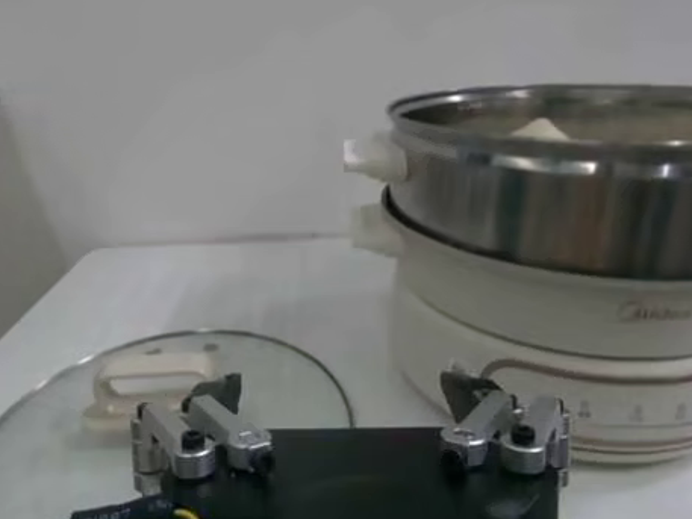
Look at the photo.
Straight-line distance, the white handle at (374, 158) to the lid at (44, 468): 32.4 cm.
The camera's distance to the white handle at (374, 158) comes out to 35.3 cm.
For the white handle at (374, 158), the width is 4.4 cm.
In this image, the depth of the lid at (44, 468) is roughly 35.4 cm.
